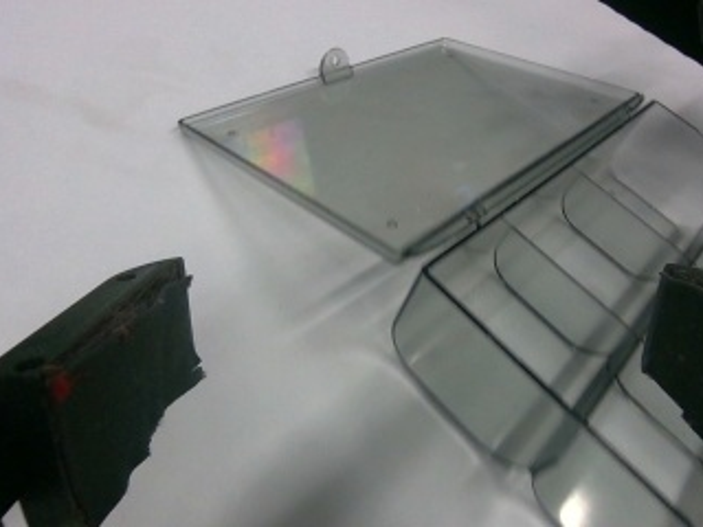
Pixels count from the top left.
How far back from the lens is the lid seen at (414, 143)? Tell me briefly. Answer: From where the picture was taken, the lid seen at (414, 143) is about 23.5 centimetres away.
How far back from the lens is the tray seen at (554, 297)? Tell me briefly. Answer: From where the picture was taken, the tray seen at (554, 297) is about 19.3 centimetres away.
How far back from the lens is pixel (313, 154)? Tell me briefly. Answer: From where the picture was taken, pixel (313, 154) is about 21.4 centimetres away.
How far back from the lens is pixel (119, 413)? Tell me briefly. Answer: From where the picture was taken, pixel (119, 413) is about 6.8 centimetres away.
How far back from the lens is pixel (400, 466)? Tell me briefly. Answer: From where the picture was taken, pixel (400, 466) is about 14.2 centimetres away.
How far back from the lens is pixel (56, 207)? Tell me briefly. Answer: From where the picture was taken, pixel (56, 207) is about 17.0 centimetres away.
